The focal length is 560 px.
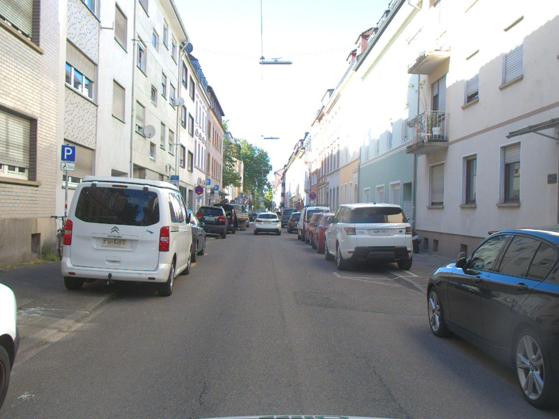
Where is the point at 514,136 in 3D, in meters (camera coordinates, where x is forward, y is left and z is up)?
(14.05, -5.84, 1.74)

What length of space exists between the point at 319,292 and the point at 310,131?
61.0 metres

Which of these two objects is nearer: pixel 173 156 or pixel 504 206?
pixel 504 206

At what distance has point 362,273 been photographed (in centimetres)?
1399

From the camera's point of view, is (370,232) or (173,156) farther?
(173,156)

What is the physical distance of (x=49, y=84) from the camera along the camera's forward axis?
47.3ft

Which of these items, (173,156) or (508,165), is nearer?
(508,165)

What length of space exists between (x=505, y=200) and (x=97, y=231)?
10.2 meters

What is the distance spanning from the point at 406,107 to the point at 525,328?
21.2 m

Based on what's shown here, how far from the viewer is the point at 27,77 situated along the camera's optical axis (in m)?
13.0

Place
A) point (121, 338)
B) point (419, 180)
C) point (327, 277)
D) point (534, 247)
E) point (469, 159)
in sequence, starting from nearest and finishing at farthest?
1. point (534, 247)
2. point (121, 338)
3. point (327, 277)
4. point (469, 159)
5. point (419, 180)

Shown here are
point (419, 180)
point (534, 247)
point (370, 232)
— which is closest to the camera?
point (534, 247)

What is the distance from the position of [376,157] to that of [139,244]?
23163 millimetres

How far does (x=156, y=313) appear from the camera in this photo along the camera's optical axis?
333 inches

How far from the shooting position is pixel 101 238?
9429 millimetres

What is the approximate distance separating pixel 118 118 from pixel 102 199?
13697 millimetres

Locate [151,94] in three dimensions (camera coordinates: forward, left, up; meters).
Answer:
(28.73, 6.54, 5.59)

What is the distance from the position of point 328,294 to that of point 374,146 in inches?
878

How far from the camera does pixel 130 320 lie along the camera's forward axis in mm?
7883

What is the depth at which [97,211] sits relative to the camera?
9467 millimetres

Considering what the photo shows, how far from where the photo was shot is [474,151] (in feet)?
54.9

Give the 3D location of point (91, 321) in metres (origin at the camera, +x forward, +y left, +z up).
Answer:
(7.86, 2.62, -1.50)

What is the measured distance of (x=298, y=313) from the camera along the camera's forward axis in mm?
8408
